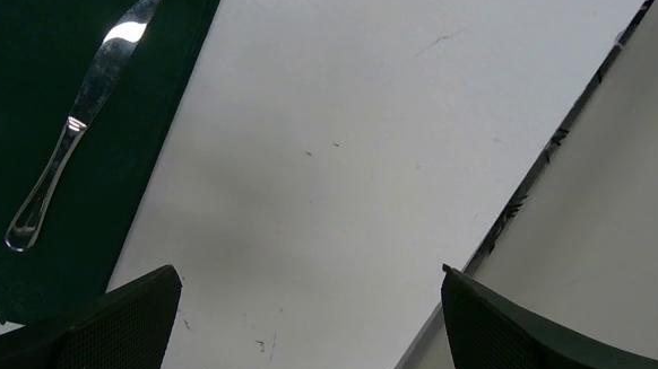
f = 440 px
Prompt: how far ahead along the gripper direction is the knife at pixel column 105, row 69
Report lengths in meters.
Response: about 0.158 metres

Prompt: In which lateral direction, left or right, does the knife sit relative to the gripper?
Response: left

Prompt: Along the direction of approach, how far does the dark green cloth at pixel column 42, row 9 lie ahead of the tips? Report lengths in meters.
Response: about 0.164 metres

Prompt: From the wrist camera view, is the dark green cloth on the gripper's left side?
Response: yes

